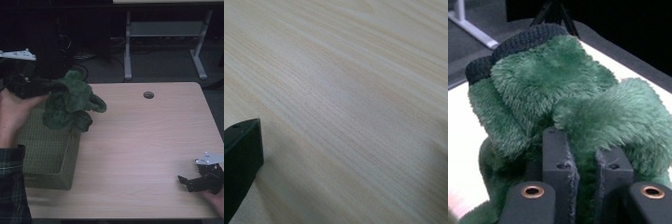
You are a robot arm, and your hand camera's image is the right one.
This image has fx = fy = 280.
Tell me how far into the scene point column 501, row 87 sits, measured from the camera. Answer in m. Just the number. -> 0.120
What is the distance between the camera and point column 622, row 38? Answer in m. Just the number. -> 1.395
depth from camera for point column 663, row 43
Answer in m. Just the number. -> 1.190
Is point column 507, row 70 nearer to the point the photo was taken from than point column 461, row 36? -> yes
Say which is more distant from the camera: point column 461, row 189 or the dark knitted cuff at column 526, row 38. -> point column 461, row 189
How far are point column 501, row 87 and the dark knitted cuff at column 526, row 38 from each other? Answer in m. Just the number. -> 0.033
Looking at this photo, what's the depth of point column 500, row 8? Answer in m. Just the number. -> 2.150
